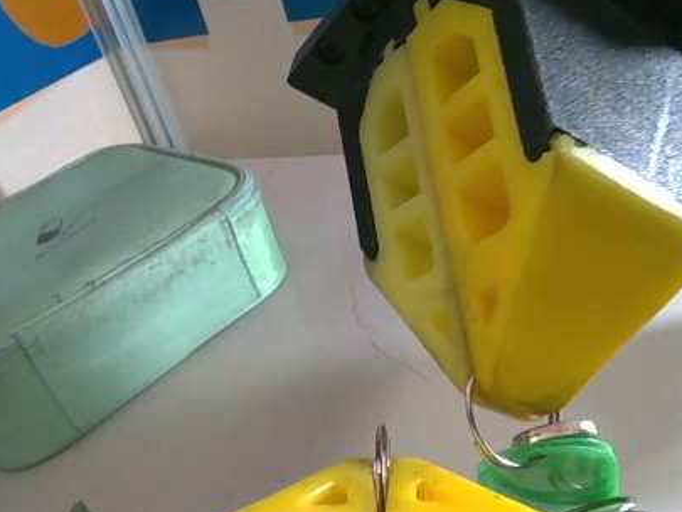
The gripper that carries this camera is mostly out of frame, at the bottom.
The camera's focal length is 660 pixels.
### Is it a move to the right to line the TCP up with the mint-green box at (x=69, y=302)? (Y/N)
N

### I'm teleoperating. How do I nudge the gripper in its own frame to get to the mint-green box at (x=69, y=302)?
left by 189 millimetres, then down by 131 millimetres, then forward by 279 millimetres

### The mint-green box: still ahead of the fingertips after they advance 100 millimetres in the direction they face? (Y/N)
Y

